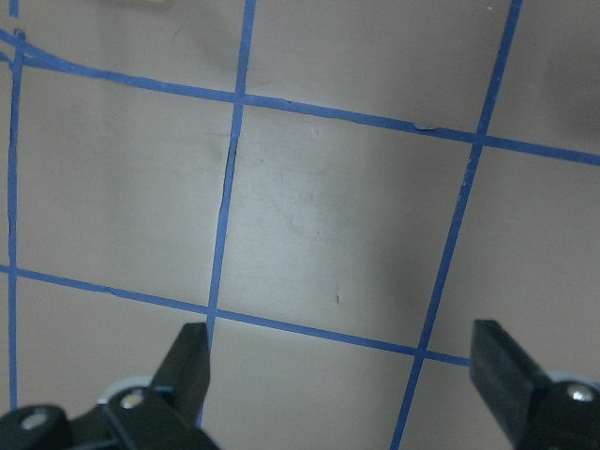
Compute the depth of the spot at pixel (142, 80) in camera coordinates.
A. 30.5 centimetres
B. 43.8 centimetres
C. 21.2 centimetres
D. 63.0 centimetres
B
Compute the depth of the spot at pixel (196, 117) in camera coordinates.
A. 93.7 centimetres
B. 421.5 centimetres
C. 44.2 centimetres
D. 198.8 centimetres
C
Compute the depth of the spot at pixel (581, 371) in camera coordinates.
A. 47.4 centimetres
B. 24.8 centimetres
A
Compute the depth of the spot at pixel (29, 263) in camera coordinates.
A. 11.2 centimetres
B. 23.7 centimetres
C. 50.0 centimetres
C
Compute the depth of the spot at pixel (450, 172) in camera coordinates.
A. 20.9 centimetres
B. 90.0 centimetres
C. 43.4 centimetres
C
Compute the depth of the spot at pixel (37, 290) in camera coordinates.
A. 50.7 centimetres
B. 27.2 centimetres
A
